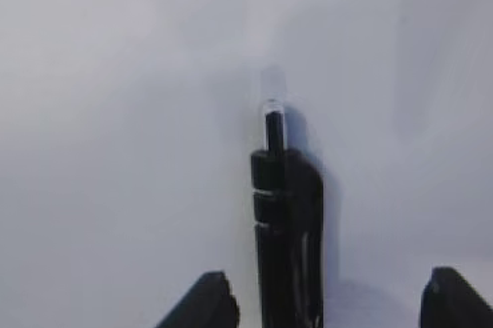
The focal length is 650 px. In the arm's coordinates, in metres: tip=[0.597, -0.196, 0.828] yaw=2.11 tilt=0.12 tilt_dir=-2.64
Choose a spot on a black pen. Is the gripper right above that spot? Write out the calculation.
Black pen: pixel (287, 183)
Spot straight below the gripper: (321, 223)
Error right in the picture ≈ -0.007 m
Error up in the picture ≈ 0.010 m
Picture right, in the arm's axes = (cos(yaw), sin(yaw)) = (cos(2.11), sin(2.11)) = (-0.513, 0.858)
Picture up, in the arm's axes = (-sin(yaw), cos(yaw)) = (-0.858, -0.513)
Move = error right × picture right + error up × picture up = -0.007 × (-0.513, 0.858) + 0.010 × (-0.858, -0.513) = (-0.005, -0.011) m
Goal = tip + move = (0.597, -0.196) + (-0.005, -0.011) = (0.592, -0.207) m
Distance to move = √((-0.005)² + (-0.011)²) = 0.012 m
Lined up (within 0.02 m)? 0.012 < 0.02, so yes
